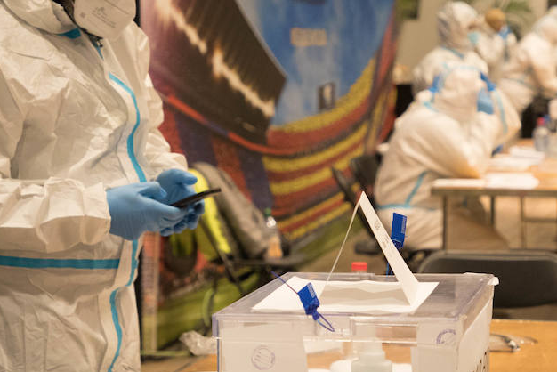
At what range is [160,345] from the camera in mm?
5188

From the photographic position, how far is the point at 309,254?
752cm

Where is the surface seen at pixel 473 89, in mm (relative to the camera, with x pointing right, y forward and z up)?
(1016, 5613, 502)

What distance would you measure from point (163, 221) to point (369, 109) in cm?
700

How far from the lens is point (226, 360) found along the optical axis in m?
1.44

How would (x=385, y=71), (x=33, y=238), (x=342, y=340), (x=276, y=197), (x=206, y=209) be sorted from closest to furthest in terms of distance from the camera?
(x=342, y=340)
(x=33, y=238)
(x=206, y=209)
(x=276, y=197)
(x=385, y=71)

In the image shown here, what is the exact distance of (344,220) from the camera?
840 centimetres

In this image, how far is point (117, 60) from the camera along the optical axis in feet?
8.13

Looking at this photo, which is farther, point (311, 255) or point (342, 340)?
point (311, 255)

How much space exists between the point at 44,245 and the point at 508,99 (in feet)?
29.9

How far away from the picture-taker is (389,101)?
10.1 meters

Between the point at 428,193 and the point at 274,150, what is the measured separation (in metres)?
1.46

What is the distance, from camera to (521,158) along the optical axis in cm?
640

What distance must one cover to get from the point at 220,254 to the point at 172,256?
0.27m

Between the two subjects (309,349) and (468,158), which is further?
(468,158)

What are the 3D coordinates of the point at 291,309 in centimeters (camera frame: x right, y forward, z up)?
(2, 141, -16)

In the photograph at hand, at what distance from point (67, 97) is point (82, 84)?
0.15ft

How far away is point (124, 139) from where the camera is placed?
237 centimetres

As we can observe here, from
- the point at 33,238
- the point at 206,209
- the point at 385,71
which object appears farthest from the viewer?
the point at 385,71

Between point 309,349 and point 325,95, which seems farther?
point 325,95

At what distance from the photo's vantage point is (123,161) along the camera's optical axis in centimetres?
236

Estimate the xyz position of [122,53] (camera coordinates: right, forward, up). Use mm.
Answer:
(-355, 2509, 301)

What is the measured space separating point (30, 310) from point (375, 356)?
1037mm
